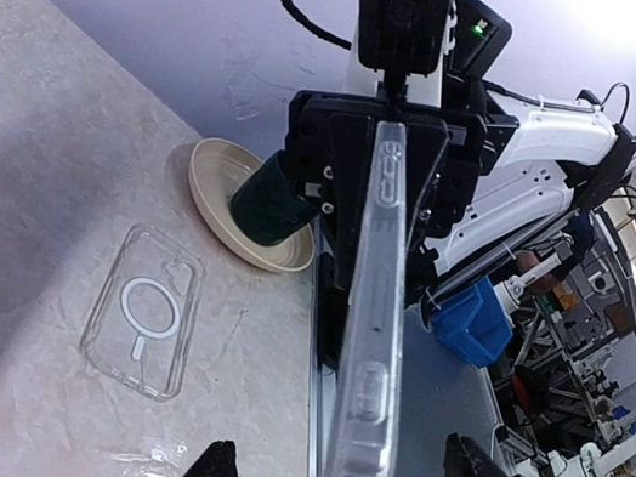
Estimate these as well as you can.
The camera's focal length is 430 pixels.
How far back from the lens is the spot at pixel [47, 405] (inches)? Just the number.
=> 8.3
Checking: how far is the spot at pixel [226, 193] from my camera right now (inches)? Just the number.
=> 20.4
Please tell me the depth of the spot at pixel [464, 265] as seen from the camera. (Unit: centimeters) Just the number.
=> 77.0
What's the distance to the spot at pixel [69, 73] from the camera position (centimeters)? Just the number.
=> 40.6
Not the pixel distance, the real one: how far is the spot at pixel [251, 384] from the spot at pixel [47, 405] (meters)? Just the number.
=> 0.189
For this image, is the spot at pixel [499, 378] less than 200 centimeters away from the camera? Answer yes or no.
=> no
